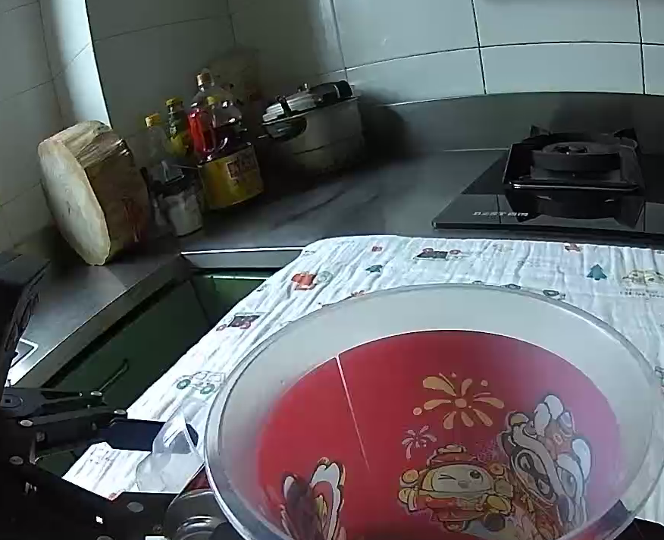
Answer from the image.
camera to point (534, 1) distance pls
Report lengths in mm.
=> Maybe 758 millimetres.
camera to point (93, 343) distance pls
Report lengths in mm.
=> Maybe 656 millimetres.
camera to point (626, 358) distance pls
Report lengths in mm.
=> Maybe 82 millimetres.
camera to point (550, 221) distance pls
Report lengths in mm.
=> Maybe 499 millimetres.
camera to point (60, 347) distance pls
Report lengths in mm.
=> Maybe 601 millimetres.
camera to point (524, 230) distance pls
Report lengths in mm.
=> Maybe 487 millimetres.
